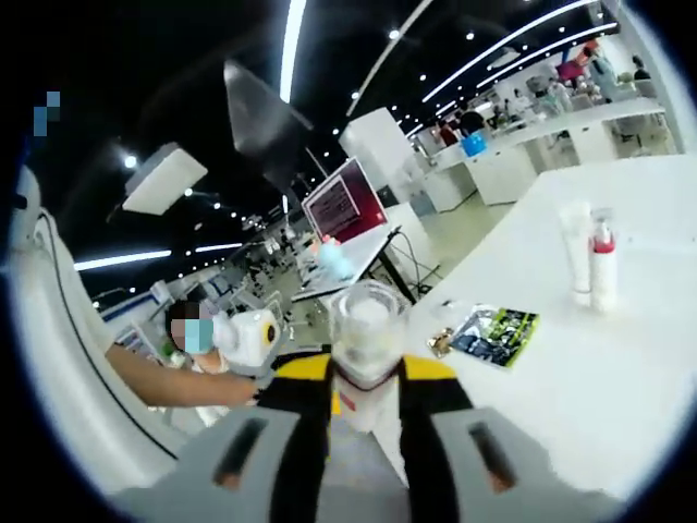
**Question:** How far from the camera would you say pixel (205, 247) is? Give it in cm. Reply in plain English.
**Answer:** The camera is separated from pixel (205, 247) by 459.8 centimetres.

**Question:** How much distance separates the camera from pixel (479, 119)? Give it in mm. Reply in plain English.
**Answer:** Along the camera's viewing axis, pixel (479, 119) is 3769 millimetres out.

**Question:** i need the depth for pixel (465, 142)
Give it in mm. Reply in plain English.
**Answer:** The camera is separated from pixel (465, 142) by 2579 millimetres.

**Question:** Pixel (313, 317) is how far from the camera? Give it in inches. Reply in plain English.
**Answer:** Pixel (313, 317) is at a depth of 122.1 inches.

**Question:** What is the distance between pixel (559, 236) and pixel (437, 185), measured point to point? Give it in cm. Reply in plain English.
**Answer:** The vector from pixel (559, 236) to pixel (437, 185) has a length of 347.0 centimetres.

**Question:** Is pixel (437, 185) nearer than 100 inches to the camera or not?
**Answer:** no

